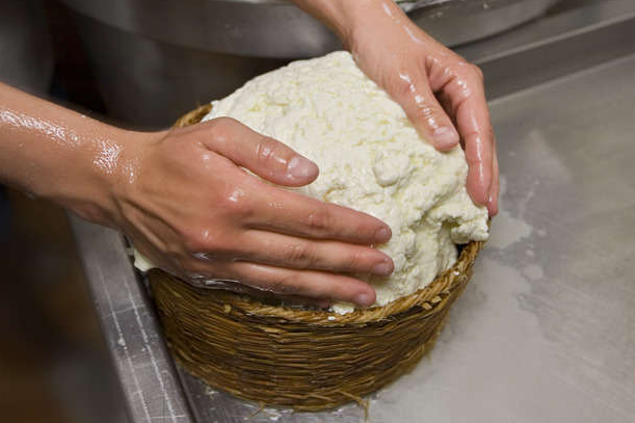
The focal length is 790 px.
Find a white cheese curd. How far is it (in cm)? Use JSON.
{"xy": [366, 163], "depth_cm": 50.1}
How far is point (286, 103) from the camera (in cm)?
54.7
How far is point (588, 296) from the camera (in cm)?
65.2
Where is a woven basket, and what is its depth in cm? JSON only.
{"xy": [301, 337], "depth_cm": 49.0}
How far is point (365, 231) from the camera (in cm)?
46.4
